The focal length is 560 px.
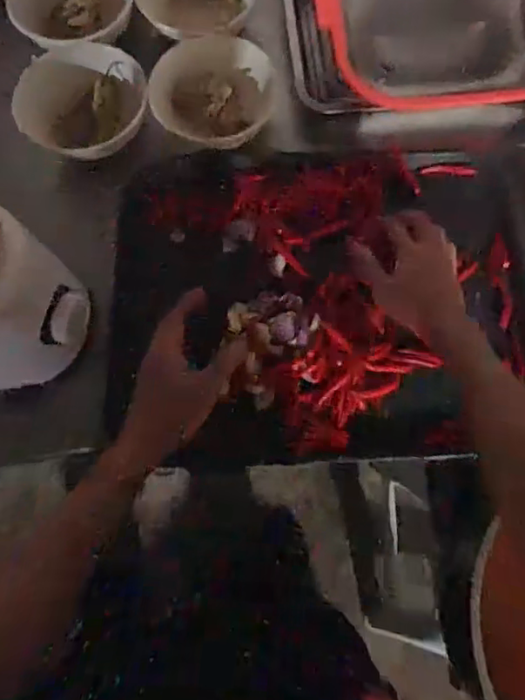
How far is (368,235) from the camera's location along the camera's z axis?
605 mm

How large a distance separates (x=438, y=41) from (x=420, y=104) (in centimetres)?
10.1

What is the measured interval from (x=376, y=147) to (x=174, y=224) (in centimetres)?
26.9

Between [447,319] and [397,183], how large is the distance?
17.8 cm

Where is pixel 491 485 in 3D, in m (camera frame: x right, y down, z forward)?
(0.214, 0.117, 0.541)

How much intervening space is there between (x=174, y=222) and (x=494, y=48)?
1.531ft

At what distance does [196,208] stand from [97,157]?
0.400ft

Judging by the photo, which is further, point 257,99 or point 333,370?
point 257,99

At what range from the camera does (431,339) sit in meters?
0.581

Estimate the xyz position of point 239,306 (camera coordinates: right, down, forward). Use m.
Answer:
(-0.022, -0.054, 0.599)

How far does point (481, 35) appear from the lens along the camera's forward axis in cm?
66.1

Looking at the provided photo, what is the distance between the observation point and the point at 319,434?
0.577 metres

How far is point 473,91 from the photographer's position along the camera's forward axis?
661 millimetres

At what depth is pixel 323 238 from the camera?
0.611 m

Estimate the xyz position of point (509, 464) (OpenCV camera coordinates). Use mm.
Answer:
(230, 98, 534)

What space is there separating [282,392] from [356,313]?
4.47 inches

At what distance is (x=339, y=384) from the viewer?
23.05 inches

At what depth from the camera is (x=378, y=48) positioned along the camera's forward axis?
703 millimetres

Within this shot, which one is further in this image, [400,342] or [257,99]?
[257,99]

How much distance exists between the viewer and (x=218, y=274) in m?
0.603
